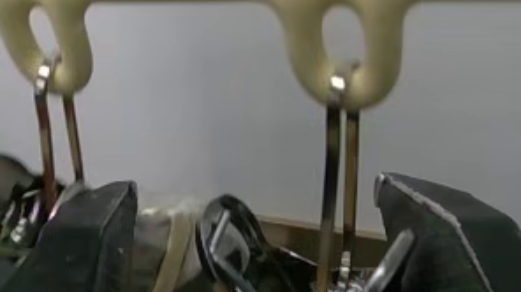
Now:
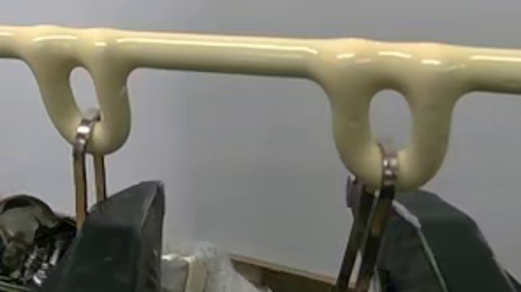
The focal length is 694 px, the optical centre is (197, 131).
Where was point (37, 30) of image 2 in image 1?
out of view
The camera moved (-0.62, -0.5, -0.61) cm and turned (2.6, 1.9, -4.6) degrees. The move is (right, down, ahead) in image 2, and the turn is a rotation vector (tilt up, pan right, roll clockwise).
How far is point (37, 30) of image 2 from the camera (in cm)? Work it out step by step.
Same point in image 1: out of view, so can't triangulate
Depth by eye ≈ 10.2 cm
